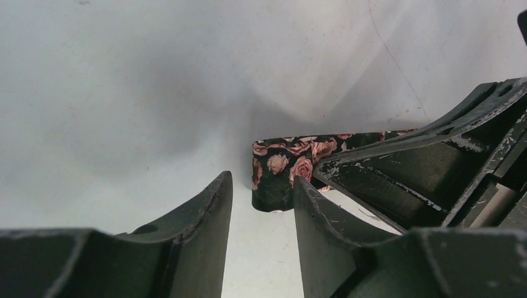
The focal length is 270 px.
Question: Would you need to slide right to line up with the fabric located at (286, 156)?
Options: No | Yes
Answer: Yes

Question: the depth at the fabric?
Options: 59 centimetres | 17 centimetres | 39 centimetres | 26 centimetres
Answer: 17 centimetres

